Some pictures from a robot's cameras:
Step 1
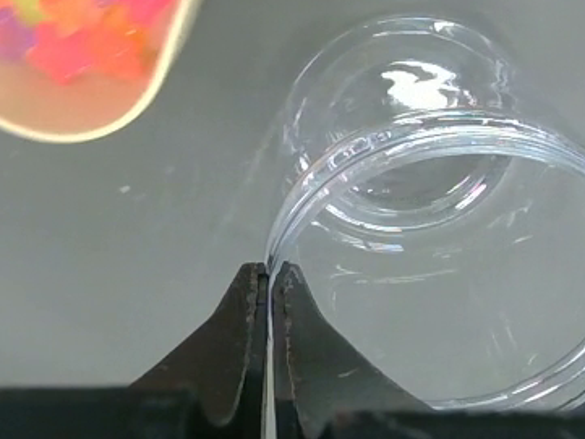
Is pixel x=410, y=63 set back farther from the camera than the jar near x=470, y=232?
No
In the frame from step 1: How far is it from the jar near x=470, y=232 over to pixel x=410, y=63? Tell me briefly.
Estimated: 7.1 cm.
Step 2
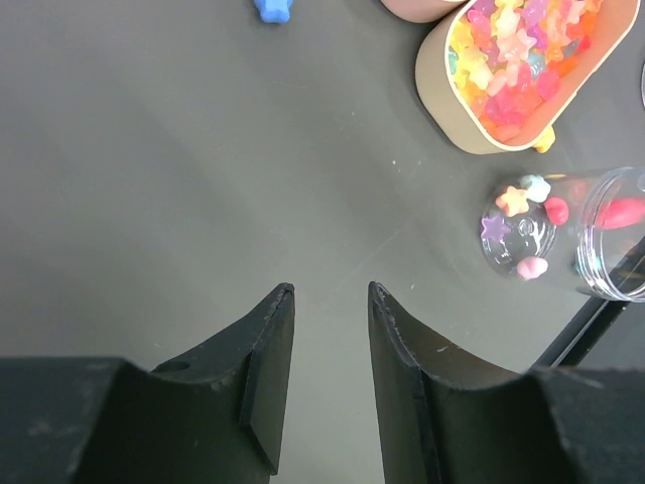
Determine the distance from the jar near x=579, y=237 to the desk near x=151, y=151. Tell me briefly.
roughly 26.1 cm
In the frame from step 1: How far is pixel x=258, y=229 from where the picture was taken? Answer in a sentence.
I'd estimate 25.7 cm.
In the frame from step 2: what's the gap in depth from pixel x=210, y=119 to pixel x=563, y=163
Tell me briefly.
by 10.3 cm
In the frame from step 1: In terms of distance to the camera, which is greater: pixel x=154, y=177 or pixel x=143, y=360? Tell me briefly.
Probably pixel x=143, y=360.
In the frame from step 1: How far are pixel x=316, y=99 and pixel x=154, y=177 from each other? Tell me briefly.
Just about 7.2 cm.
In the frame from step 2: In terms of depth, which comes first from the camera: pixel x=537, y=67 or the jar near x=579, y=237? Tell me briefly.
Looks like the jar near x=579, y=237.
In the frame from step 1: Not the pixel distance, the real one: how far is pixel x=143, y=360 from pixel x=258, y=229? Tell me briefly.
About 10.0 cm, straight-line.
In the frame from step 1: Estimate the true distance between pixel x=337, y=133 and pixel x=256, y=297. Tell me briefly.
About 12.1 cm, straight-line.
